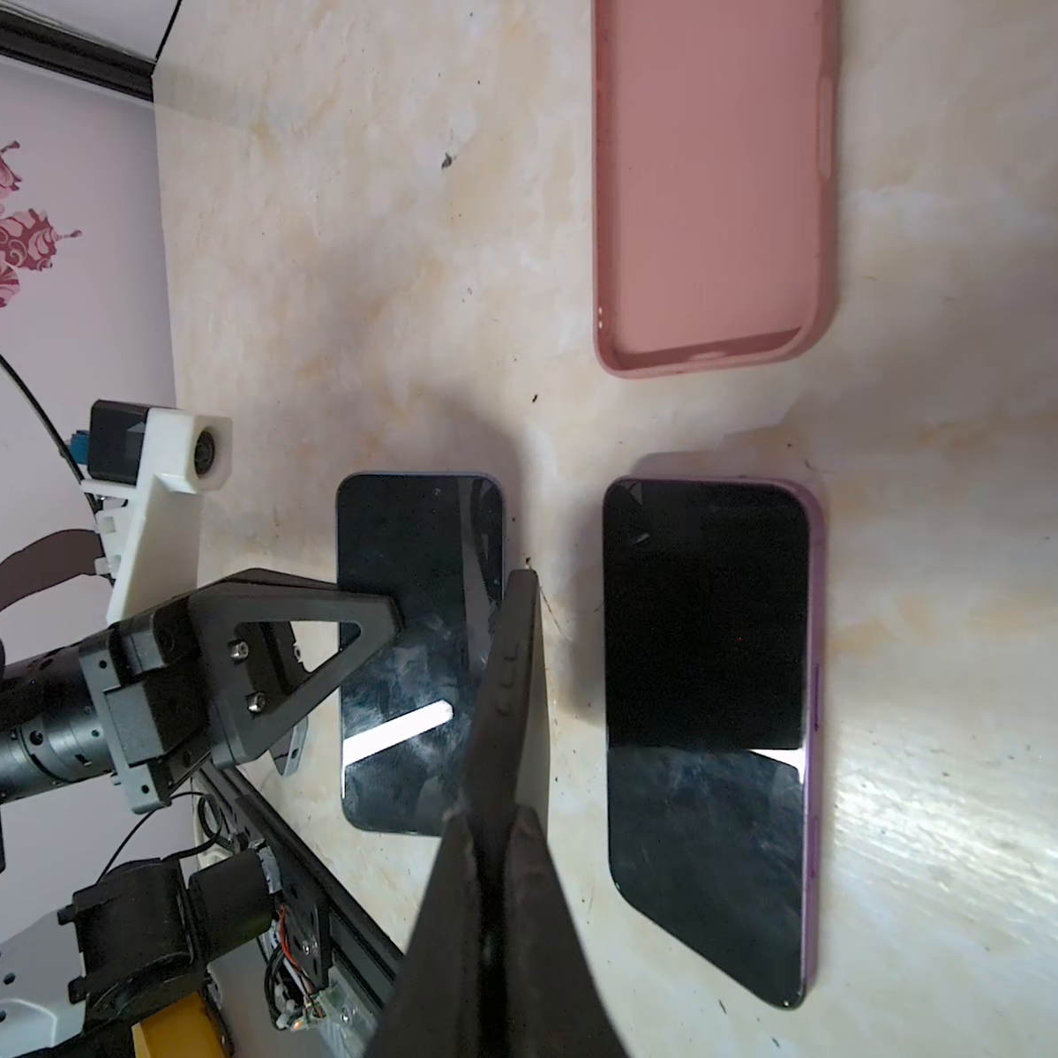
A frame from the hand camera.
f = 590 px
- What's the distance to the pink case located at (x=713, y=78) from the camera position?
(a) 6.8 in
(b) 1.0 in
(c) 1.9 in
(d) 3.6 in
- a
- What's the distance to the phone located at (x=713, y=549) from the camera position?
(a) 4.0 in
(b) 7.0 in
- b
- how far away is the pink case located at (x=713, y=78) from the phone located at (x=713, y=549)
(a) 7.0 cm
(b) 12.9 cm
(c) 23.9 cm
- b
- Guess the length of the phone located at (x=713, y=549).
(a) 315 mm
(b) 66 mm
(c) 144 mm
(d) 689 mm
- c
